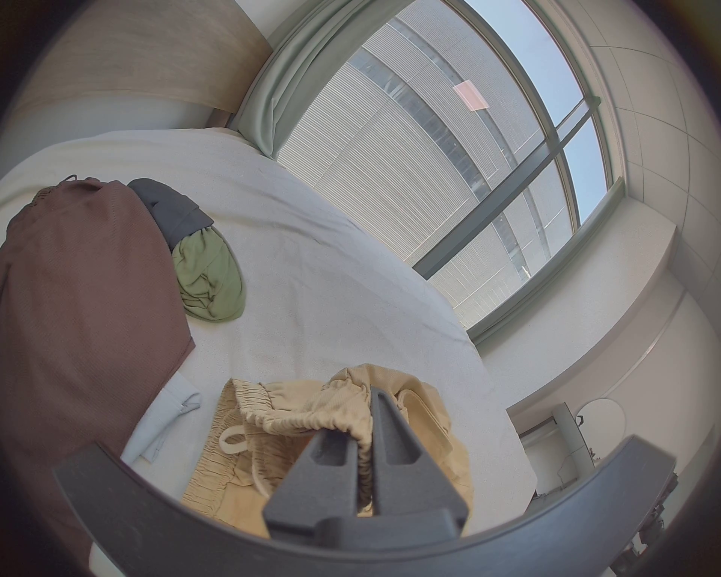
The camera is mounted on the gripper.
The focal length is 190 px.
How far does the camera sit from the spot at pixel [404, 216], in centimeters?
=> 129.6cm
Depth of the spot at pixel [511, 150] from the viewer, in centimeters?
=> 102.1cm
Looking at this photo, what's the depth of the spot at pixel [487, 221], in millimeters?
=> 1216mm
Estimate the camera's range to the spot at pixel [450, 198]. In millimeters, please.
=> 1247mm
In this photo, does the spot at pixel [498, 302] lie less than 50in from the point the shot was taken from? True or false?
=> false
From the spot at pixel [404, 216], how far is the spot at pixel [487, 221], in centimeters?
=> 61.6cm
